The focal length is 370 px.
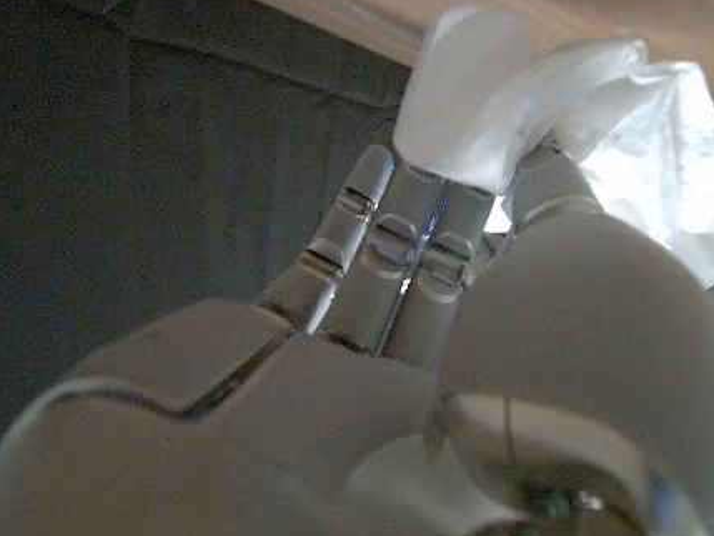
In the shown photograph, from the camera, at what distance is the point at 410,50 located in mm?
456

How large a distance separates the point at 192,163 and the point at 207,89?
110 millimetres

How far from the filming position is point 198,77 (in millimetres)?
603

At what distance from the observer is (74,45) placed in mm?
592

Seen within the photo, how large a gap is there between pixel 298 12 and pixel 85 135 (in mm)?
361

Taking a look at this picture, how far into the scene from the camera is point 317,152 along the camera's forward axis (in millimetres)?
644

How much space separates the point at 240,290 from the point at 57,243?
0.27 meters

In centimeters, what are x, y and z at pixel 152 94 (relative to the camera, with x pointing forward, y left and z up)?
(61.2, 28.9, 23.5)

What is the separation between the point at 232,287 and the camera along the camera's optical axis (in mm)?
739

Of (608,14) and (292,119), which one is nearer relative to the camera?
(608,14)

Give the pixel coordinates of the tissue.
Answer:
[621,117]

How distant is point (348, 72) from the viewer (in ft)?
1.96

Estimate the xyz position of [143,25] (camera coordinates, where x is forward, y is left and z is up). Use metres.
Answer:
(0.580, 0.283, 0.308)

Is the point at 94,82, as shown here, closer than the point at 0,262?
Yes

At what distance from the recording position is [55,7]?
0.58 meters

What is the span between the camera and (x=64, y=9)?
57.6 centimetres

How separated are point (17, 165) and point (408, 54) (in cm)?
59.3

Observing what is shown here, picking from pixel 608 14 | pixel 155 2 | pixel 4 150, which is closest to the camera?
pixel 608 14
